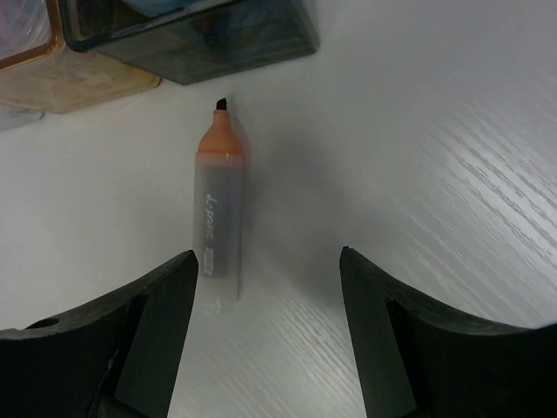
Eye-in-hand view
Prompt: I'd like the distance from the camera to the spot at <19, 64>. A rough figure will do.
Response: Roughly 5 inches.

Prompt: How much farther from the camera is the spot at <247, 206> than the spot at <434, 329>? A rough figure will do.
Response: The spot at <247, 206> is 4 inches farther back.

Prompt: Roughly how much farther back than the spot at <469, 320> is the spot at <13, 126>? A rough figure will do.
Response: 5 inches behind.

